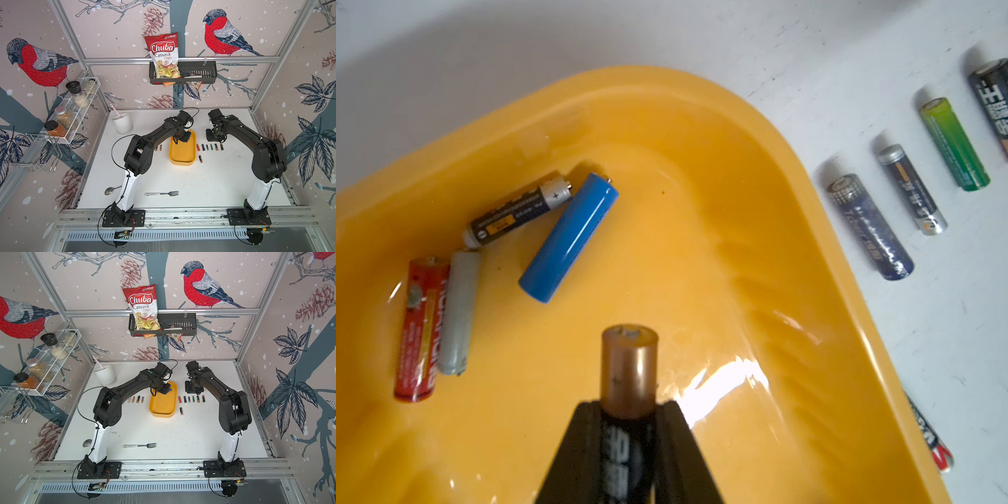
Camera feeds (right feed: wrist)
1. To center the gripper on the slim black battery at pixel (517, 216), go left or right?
left
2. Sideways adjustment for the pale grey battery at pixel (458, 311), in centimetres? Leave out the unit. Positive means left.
+6.4
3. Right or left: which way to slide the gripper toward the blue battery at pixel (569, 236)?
left
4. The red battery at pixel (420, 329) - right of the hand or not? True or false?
False
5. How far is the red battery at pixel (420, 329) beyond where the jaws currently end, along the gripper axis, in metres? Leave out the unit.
0.038
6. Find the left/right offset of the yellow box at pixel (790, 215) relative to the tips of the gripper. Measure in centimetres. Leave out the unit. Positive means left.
-4.8
